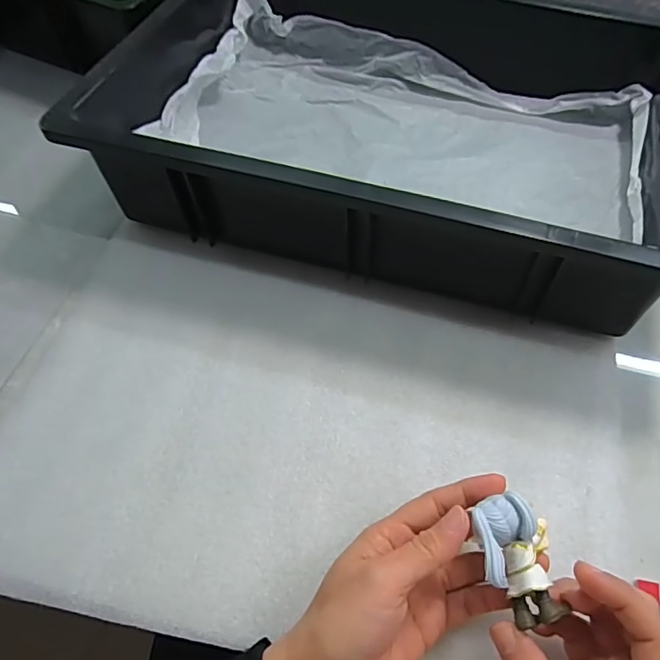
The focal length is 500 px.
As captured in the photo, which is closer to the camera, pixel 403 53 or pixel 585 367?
pixel 585 367

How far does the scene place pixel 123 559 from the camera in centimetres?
29.0

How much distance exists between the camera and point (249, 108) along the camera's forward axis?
0.521 m

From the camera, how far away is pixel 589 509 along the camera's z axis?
0.956 ft

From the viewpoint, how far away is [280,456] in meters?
0.322

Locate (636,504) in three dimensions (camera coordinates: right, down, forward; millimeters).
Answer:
(196, 111, 293)

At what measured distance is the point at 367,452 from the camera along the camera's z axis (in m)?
0.320

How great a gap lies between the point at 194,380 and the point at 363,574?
19.1cm

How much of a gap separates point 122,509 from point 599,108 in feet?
1.780

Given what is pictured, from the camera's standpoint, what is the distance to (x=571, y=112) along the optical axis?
1.673ft

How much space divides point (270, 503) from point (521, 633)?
158mm

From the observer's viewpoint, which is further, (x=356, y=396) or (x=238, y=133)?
(x=238, y=133)

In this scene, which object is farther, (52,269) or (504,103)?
(504,103)

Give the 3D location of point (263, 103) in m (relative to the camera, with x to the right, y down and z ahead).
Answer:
(-0.063, -0.222, 0.526)

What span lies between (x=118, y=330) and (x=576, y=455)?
1.100 ft

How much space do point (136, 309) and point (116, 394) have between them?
0.238ft

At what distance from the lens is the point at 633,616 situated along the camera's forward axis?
0.195m

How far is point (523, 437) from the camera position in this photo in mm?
318

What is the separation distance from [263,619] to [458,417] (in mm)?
173

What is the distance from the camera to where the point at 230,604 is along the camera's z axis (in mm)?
270

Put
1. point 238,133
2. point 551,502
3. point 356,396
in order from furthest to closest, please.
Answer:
point 238,133 → point 356,396 → point 551,502

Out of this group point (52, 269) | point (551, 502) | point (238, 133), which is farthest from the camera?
point (238, 133)

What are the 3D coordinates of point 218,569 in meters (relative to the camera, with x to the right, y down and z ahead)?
(-0.063, 0.138, 0.280)
